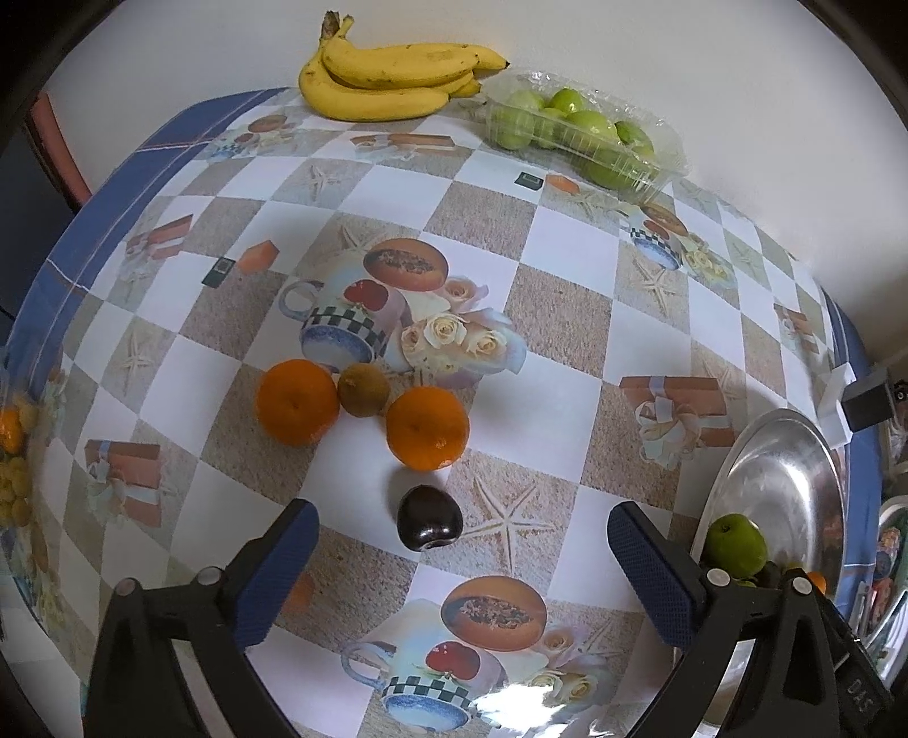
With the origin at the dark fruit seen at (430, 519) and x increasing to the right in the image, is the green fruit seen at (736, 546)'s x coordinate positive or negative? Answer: positive
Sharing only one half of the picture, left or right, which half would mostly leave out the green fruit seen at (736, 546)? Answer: left
